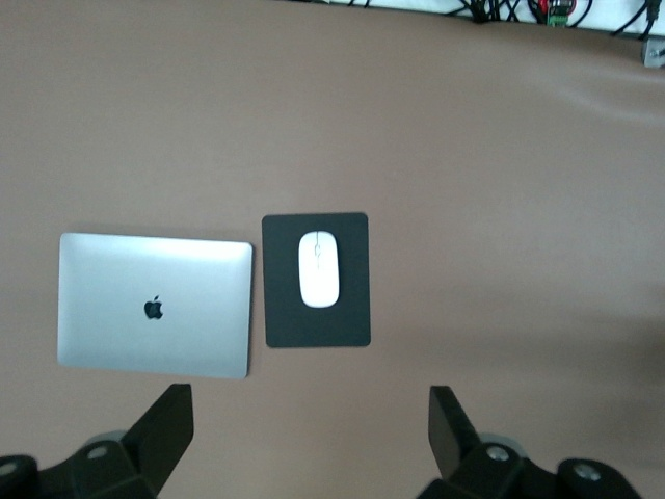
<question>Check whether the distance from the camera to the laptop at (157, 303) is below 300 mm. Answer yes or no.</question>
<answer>No.</answer>
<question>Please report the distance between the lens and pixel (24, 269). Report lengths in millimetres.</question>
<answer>Roughly 634 mm.</answer>
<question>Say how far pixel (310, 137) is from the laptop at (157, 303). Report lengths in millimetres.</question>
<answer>About 349 mm.</answer>
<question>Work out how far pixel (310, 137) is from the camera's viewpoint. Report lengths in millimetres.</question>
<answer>Around 618 mm.</answer>
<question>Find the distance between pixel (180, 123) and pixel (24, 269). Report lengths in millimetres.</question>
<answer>roughly 341 mm</answer>
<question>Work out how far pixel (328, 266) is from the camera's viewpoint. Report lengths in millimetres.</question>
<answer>It's roughly 603 mm from the lens.</answer>
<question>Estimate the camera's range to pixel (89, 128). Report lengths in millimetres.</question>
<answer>Approximately 624 mm.</answer>
